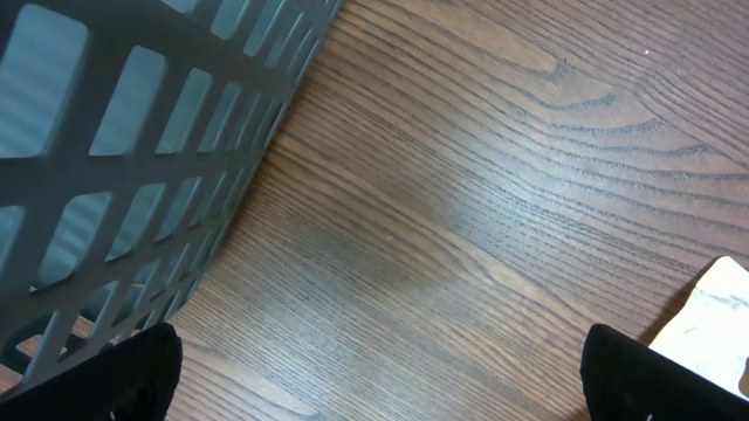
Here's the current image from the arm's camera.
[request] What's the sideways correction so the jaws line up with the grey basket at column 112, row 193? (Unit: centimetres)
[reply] 6.8 cm left
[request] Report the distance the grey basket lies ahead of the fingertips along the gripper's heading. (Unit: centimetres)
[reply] ~2.0 cm
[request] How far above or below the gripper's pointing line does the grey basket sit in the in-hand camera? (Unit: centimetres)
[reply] 3.3 cm up
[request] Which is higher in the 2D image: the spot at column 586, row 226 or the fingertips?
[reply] the spot at column 586, row 226
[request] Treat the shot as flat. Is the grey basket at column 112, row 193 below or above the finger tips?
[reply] above
